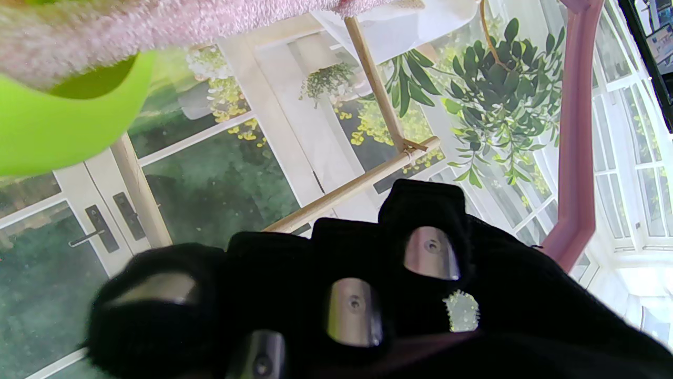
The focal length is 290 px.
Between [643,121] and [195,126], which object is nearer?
[195,126]

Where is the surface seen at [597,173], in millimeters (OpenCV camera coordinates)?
(620, -39, 648)

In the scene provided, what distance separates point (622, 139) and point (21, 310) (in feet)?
3.825

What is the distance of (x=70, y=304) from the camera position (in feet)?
1.338

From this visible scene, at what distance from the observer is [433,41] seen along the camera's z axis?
0.573 meters

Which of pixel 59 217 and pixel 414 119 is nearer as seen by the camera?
pixel 59 217

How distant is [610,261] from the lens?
0.663m

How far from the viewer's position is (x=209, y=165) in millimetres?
452

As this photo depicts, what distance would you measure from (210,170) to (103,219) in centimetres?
16.7

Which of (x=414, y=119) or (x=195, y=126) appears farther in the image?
(x=414, y=119)

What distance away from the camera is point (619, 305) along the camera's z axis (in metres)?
0.661

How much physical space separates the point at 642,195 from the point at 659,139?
133mm

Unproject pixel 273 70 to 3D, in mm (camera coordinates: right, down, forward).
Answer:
(-88, -204, 484)

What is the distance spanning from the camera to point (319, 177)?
0.487 metres

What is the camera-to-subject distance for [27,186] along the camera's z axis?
400 mm

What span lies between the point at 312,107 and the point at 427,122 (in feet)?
0.773

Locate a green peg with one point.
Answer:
[52,132]

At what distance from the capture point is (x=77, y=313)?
0.409 metres
